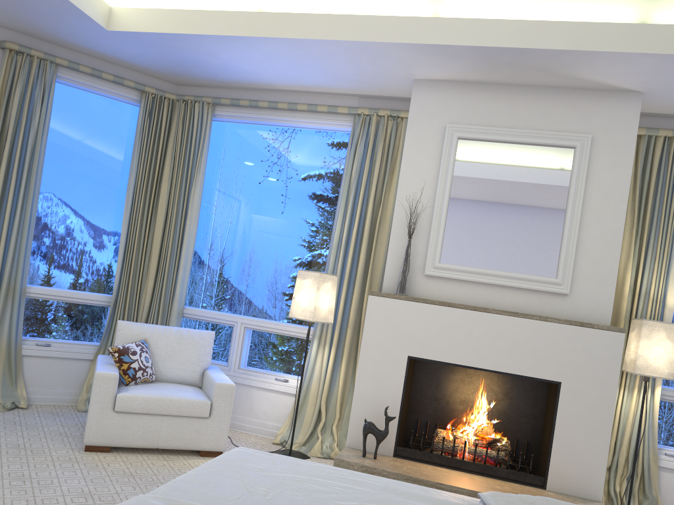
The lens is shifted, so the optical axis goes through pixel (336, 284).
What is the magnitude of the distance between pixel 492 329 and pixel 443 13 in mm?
1814

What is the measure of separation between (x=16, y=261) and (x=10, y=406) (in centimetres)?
98

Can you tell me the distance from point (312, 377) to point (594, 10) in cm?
277

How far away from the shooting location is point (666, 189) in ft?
11.8

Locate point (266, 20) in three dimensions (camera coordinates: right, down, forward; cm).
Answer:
(-41, -154, 340)

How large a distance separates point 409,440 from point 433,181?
1.70 m

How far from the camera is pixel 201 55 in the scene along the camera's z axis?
3.83 meters

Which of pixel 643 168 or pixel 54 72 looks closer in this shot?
pixel 643 168

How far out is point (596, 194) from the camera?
339 centimetres

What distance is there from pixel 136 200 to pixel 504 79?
271 centimetres

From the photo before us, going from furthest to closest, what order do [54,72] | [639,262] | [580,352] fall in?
[54,72] > [639,262] > [580,352]

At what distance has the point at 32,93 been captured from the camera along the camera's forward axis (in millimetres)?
3952

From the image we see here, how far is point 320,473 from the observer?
179 centimetres

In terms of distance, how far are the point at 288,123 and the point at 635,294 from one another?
2631mm

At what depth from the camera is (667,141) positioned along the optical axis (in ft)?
11.9

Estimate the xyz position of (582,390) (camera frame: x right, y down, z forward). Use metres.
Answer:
(1.37, 0.59, 3.25)

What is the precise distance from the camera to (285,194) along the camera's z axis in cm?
433

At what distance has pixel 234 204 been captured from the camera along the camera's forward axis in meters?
4.42

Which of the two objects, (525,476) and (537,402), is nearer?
(525,476)

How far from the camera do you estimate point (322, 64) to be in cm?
368

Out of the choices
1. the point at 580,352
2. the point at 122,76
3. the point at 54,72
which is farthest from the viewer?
the point at 122,76

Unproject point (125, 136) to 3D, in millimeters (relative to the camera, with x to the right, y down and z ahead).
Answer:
(-1597, -1113, 4398)

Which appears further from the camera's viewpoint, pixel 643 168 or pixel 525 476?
pixel 643 168
